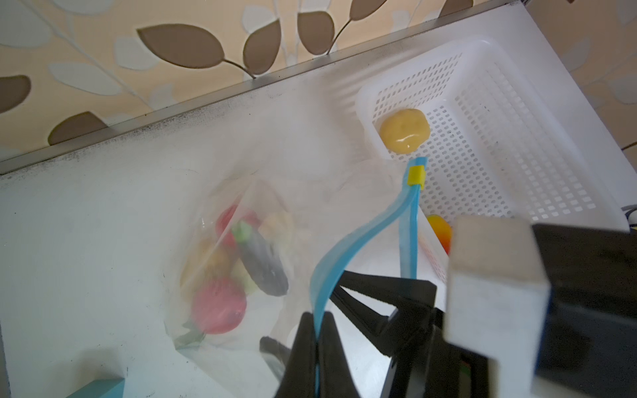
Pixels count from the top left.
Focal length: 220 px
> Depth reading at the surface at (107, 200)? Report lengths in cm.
36.3
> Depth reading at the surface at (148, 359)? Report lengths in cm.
32.1
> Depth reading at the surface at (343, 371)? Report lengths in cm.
6.4
